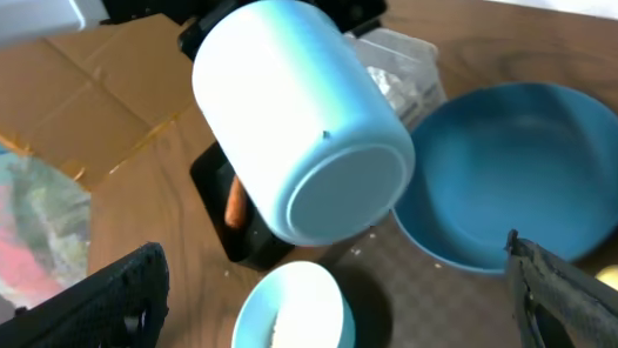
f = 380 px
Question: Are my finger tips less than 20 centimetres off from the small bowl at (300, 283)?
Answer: No.

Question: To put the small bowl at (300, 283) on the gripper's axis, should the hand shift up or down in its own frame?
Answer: Down.

